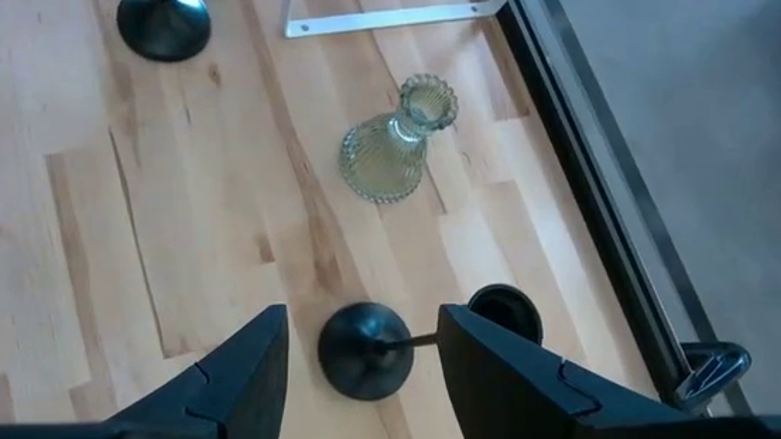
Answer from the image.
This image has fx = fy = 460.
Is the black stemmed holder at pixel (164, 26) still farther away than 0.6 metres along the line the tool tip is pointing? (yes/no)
No.
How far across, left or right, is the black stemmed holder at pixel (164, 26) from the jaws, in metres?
Left by 0.133 metres.
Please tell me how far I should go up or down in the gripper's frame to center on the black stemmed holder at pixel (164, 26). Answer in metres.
Up by 0.093 metres.
